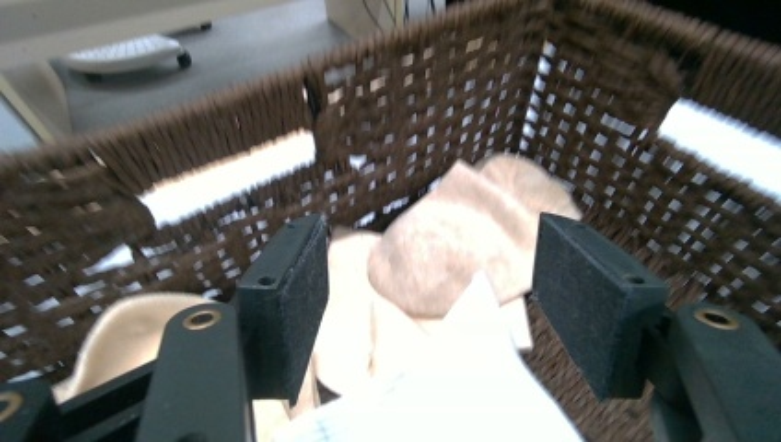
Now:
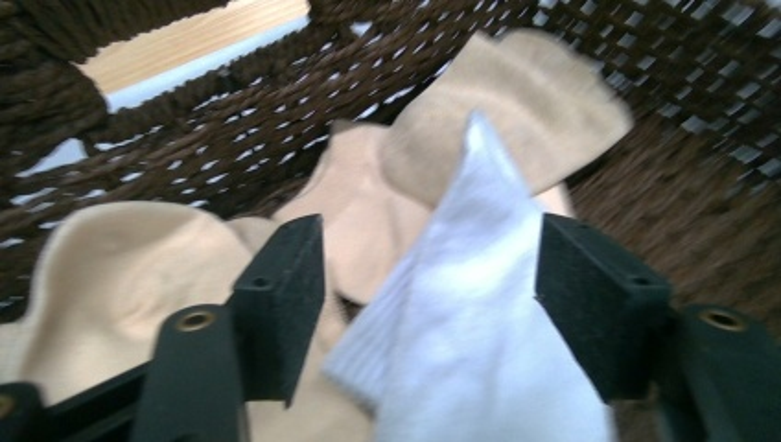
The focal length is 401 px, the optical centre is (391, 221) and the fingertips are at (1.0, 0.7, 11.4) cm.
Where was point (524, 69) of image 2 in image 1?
[498, 193]
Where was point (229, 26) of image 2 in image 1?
[251, 165]
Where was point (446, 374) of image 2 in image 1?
out of view
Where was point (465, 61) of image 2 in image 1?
[448, 184]
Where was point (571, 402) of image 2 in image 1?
out of view
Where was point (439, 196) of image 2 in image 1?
[414, 303]
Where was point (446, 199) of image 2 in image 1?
[421, 307]
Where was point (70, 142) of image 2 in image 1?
[122, 247]
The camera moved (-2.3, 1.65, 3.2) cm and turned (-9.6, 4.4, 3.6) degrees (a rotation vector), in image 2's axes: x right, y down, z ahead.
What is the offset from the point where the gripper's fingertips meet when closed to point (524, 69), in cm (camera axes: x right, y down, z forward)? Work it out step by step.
In image 1: (498, 193)
Lens distortion: small
Corrected for the turn = (498, 193) rotated by (9.6, -4.4, -3.6) degrees = (464, 119)
Disparity in x = 464 - 524 = -60 px
Pixels from centre = 464 - 391 = 73 px
Depth = (focal length × move right - pixels from centre × move ahead) / disparity = (401 × (-2.3) - 73 × 3.2) / (-60) = (-922.3 - 233.6) / (-60) = -1155.9 / (-60) = 19.3 cm
Right of the camera = (x - centre x) × depth / focal length = (524 - 391) × 19.3 / 401 = 6.4 cm
Down from the camera = (y - centre y) × depth / focal length = (69 - 221) × 19.3 / 401 = -7.3 cm
From the fingertips = (right, down, depth) - fingertips = (6.4, -7.3, 19.3) - (1.0, 0.7, 11.4) = (5.4, -8.0, 7.9) cm
Would the fingertips close on that exact spot? no
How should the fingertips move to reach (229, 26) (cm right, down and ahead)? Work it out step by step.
In image 1: (251, 165)
Lens distortion: small
Corrected for the turn = (251, 165) rotated by (9.6, -4.4, -3.6) degrees = (204, 102)
Disparity in y = 102 - 26 = 76 px
Pixels from centre = 102 - 221 = -119 px
Depth = (focal length × move down - pixels from centre × move ahead) / disparity = (401 × 1.65 - (-119) × 3.2) / 76 = (661.65 - (-380.8)) / 76 = 1042.45 / 76 = 13.7 cm
Right of the camera = (x - centre x) × depth / focal length = (229 - 391) × 13.7 / 401 = -5.5 cm
Down from the camera = (y - centre y) × depth / focal length = (26 - 221) × 13.7 / 401 = -6.7 cm
From the fingertips = (right, down, depth) - fingertips = (-5.5, -6.7, 13.7) - (1.0, 0.7, 11.4) = (-6.5, -7.4, 2.3) cm
Would the fingertips close on that exact spot? no
